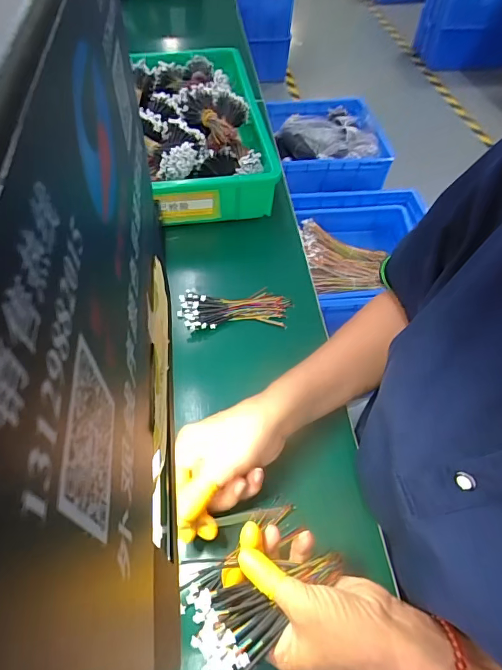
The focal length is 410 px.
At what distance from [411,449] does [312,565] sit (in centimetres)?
11.9

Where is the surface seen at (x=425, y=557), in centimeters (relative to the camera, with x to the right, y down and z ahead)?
(11.3, 14.4, 27.1)

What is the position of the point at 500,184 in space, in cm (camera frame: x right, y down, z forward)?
(15.8, -9.5, 27.4)

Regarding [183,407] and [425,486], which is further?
[183,407]

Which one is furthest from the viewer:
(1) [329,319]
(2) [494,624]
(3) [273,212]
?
(1) [329,319]

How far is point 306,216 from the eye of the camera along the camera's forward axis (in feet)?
3.644

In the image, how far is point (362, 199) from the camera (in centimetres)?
115.2

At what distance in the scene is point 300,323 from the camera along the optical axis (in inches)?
19.07

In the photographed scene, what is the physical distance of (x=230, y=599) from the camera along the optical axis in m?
0.278

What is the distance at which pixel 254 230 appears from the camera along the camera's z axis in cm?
58.3

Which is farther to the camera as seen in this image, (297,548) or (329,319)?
(329,319)

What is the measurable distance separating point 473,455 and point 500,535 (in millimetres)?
42

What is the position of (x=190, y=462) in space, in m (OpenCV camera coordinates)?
(-0.048, 0.101, 0.320)

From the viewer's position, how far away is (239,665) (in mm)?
252

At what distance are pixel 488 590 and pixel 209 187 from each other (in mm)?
474

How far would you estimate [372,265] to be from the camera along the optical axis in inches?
41.82

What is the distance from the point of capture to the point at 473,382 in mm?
252

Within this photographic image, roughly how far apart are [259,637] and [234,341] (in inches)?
11.18

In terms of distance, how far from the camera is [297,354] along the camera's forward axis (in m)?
0.470

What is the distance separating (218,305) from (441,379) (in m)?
0.273

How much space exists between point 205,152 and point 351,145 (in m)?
0.864

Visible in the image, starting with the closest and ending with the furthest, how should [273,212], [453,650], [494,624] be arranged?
[494,624]
[453,650]
[273,212]
